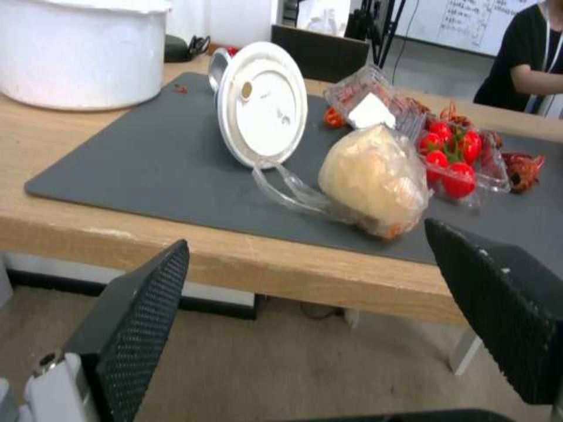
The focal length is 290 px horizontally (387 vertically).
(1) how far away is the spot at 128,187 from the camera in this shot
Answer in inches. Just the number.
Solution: 9.3
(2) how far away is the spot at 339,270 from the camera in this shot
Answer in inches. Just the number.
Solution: 7.9
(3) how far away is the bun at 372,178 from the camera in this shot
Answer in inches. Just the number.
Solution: 8.0
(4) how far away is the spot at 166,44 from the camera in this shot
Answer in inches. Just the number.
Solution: 23.2
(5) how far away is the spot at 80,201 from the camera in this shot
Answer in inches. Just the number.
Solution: 8.3
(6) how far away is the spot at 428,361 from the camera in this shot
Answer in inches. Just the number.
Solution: 43.8
